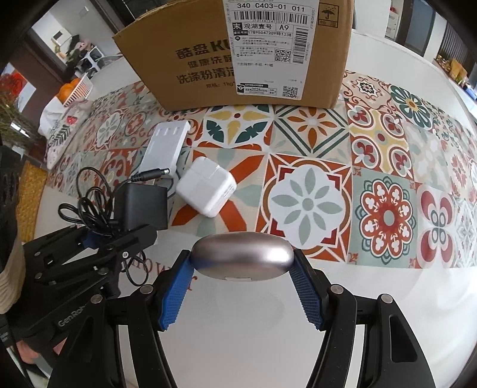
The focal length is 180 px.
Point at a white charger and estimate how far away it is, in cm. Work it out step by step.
Location: (206, 186)
Endpoints: (191, 206), (220, 166)
Span in pixels = √((220 - 191)² + (206 - 166)²) = 49 px
Physical span ≈ 4.4 cm
Distance = focal length · physical span / span in pixels = 180 · 4.4 / 49 = 16.2 cm
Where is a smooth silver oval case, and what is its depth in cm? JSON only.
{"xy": [239, 256], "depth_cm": 9.7}
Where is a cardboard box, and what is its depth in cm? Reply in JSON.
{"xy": [167, 59], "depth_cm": 14.1}
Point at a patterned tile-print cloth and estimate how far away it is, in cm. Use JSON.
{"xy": [373, 179], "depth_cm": 15.8}
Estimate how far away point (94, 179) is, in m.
0.247
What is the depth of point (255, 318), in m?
0.149
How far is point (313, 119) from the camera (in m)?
0.191
